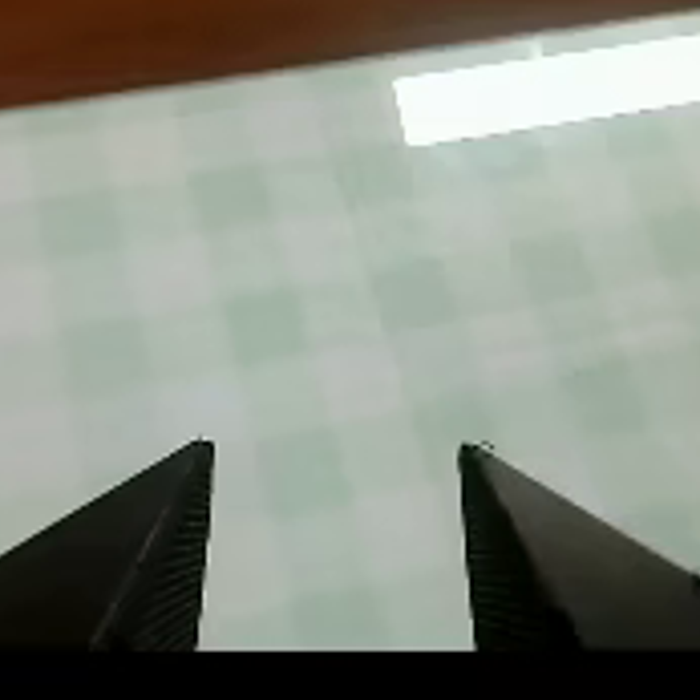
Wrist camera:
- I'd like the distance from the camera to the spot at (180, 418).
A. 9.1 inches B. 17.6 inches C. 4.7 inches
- B.
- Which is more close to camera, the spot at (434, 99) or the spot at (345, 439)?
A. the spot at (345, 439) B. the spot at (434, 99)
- A.
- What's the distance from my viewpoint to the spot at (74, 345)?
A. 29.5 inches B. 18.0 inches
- B.
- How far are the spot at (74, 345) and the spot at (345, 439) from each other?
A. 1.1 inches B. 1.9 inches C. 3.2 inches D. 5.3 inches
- D.
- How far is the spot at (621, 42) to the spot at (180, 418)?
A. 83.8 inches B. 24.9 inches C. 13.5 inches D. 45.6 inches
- C.
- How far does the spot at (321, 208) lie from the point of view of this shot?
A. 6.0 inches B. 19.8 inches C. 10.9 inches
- B.
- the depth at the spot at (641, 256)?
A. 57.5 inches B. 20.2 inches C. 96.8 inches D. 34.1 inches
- B.
